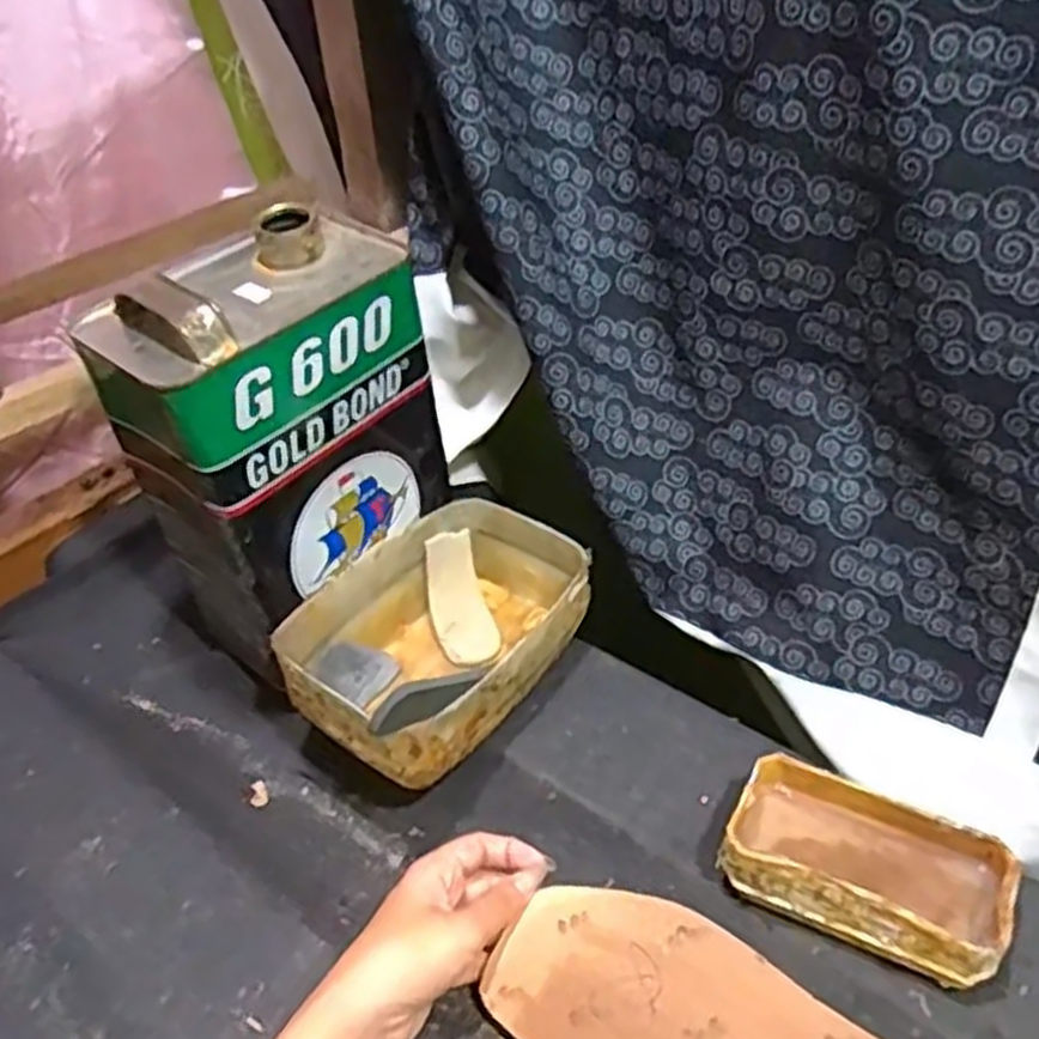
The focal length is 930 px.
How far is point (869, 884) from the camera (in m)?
0.434
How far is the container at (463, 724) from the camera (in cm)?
56.9
